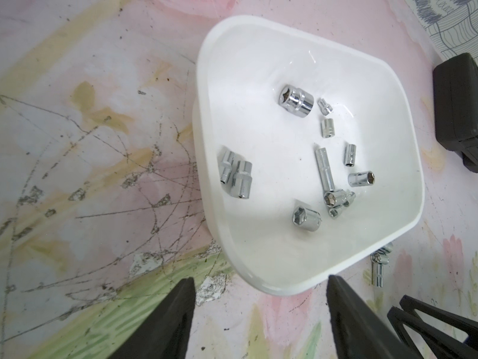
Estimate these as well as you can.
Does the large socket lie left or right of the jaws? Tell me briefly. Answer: Right, as far as I can tell.
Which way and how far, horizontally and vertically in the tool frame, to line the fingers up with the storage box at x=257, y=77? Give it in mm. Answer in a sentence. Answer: You'd move 3 millimetres to the left and 80 millimetres up.
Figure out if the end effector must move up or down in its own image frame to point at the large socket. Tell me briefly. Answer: Up, in its own frame.
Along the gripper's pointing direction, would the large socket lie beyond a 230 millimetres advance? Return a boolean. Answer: false
